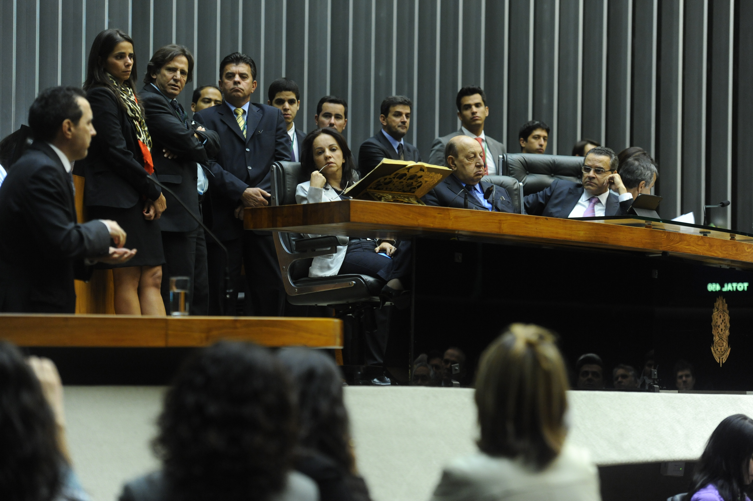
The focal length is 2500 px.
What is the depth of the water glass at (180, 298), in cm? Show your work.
Edge pixels: (179, 276), (179, 315)
Actual size ≈ 13.9 cm
Apparent size = 315 − 276 = 39 px
Depth = focal length × actual size ÷ apparent size = 2500 × 13.9 ÷ 39 = 891.0 cm
